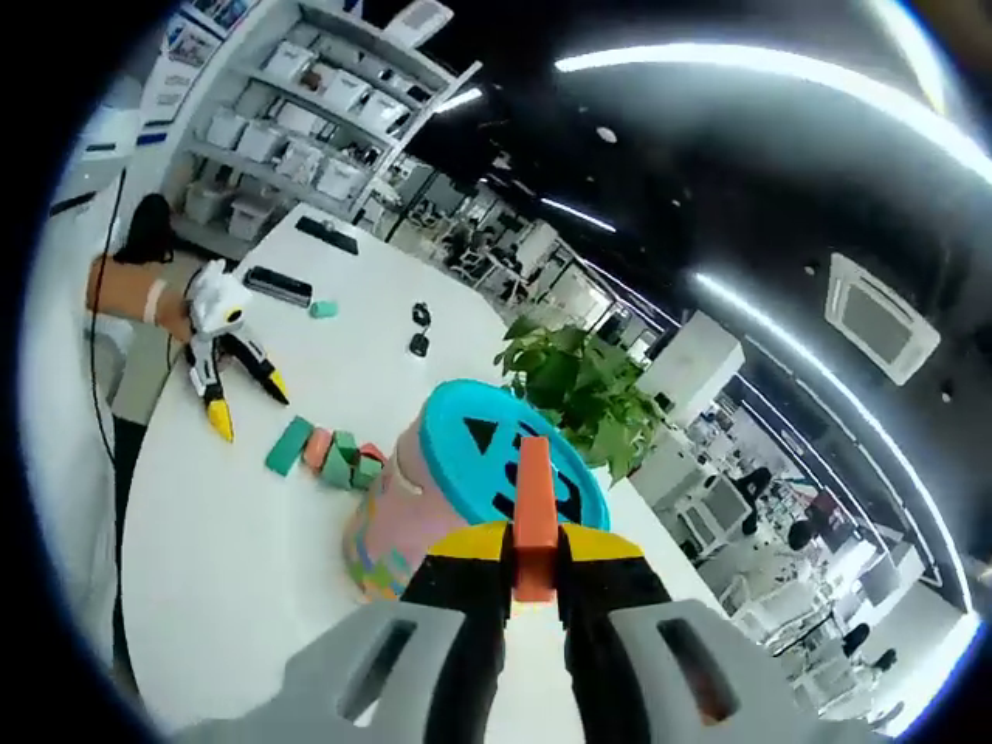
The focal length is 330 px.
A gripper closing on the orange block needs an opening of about 0.6 in.
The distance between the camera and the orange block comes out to 5.2 in.
